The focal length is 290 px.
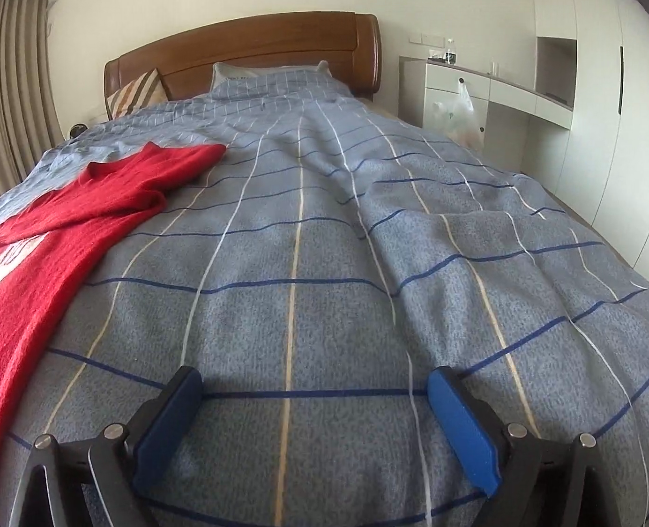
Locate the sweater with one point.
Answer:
(28, 267)

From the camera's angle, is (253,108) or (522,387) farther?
(253,108)

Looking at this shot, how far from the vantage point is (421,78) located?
126.4 centimetres

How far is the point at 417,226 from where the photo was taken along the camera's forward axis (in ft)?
0.508

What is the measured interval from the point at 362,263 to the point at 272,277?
43 millimetres

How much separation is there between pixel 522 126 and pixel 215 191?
96.65 inches

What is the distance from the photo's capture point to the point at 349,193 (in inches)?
8.79

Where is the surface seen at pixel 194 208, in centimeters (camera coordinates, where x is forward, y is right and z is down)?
(21.3, -10.3, -4.6)

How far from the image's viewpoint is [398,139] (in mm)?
275

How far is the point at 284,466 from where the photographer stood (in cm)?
6.9

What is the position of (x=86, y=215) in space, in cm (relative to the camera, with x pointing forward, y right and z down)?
(19.4, -21.4, -5.0)

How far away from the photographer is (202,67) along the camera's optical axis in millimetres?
1326

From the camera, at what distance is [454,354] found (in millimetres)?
97

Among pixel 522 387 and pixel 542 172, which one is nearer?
pixel 522 387

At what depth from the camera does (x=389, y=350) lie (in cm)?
10.0

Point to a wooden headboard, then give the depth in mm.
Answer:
[239,52], 1312 mm

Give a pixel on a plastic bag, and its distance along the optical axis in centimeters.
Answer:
(459, 108), 126.9 centimeters

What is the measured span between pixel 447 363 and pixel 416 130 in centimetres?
30.8

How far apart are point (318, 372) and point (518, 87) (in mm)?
1929
